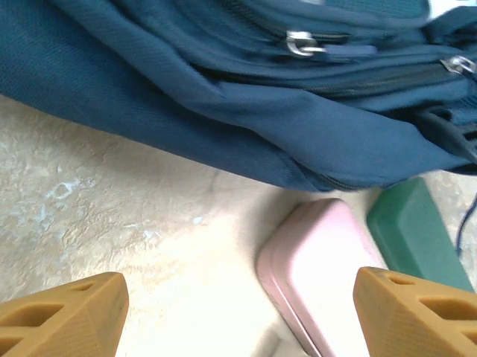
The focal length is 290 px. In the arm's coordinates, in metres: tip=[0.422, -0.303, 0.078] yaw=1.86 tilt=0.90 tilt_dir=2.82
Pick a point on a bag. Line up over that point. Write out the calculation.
Bag: at (299, 94)
Where the gripper would land: (167, 270)
Gap right in the picture ~ 0.014 m
Gap up in the picture ~ 0.064 m
Picture right, in the arm's axes = (cos(yaw), sin(yaw)) = (cos(1.86), sin(1.86)) = (-0.285, 0.958)
Picture up, in the arm's axes = (-sin(yaw), cos(yaw)) = (-0.958, -0.285)
Move = gap right * picture right + gap up * picture up = 0.014 * (-0.285, 0.958) + 0.064 * (-0.958, -0.285) = (-0.065, -0.005) m
Goal = tip + move = (0.422, -0.303) + (-0.065, -0.005) = (0.357, -0.308) m
Distance to move = sqrt((-0.065)**2 + (-0.005)**2) = 0.065 m
Lined up already (within 0.02 m)? 0.065 >= 0.02, so no
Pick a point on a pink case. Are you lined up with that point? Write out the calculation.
Pink case: at (308, 264)
Where the gripper would land: (167, 270)
Gap right in the picture ~ 0.069 m
Gap up in the picture ~ 0.003 m
Picture right, in the arm's axes = (cos(yaw), sin(yaw)) = (cos(1.86), sin(1.86)) = (-0.285, 0.958)
Picture up, in the arm's axes = (-sin(yaw), cos(yaw)) = (-0.958, -0.285)
Move = gap right * picture right + gap up * picture up = 0.069 * (-0.285, 0.958) + 0.003 * (-0.958, -0.285) = (-0.023, 0.065) m
Goal = tip + move = (0.422, -0.303) + (-0.023, 0.065) = (0.399, -0.238) m
Distance to move = sqrt((-0.023)**2 + 0.065**2) = 0.069 m
Lined up (within 0.02 m)? 0.069 >= 0.02, so no
